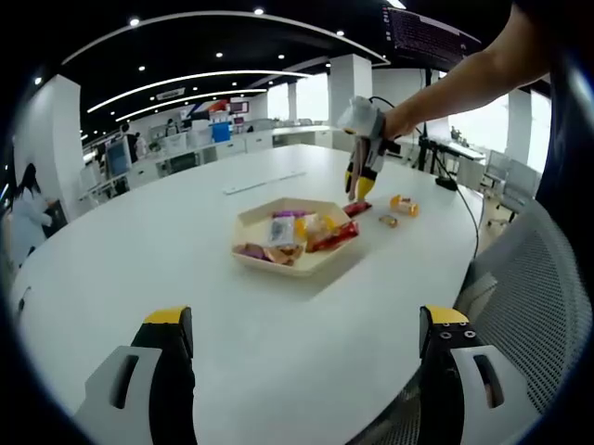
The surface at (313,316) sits 20.9cm from the camera.
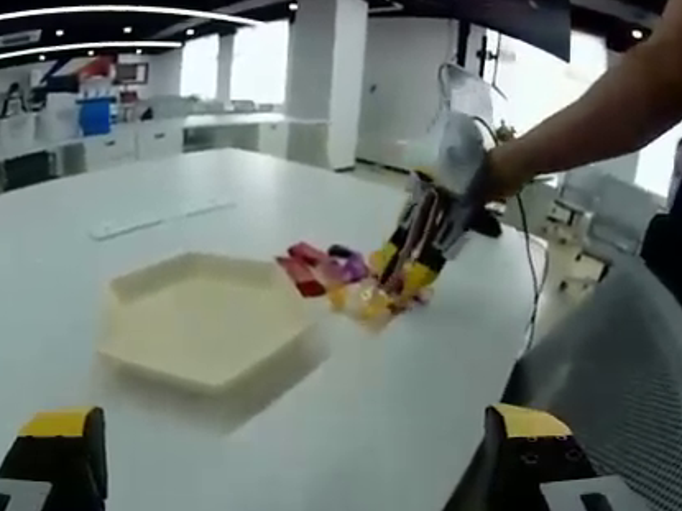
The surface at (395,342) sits 34.9cm from the camera.
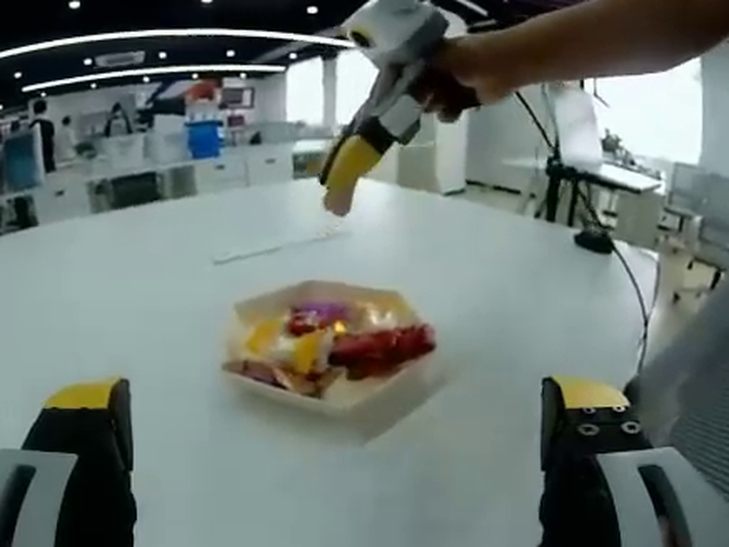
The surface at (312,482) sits 21.8cm from the camera.
